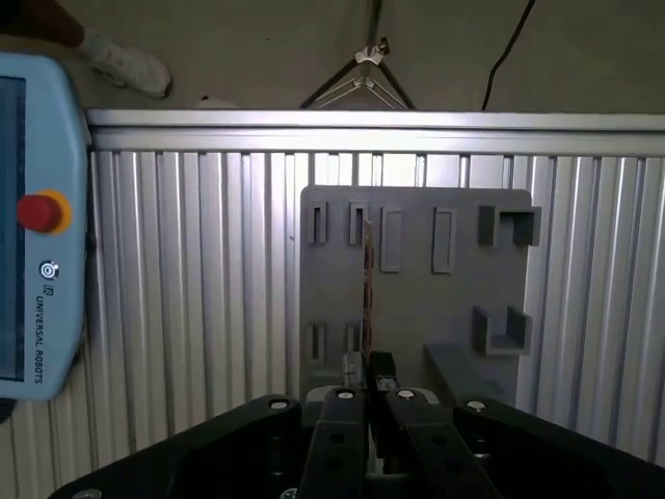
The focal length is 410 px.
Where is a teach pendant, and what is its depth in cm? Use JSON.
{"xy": [36, 240], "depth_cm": 33.9}
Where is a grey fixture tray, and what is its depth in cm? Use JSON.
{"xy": [416, 295], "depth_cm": 37.6}
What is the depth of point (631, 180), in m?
0.37
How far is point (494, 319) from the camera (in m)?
0.38
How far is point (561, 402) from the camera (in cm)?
39.5
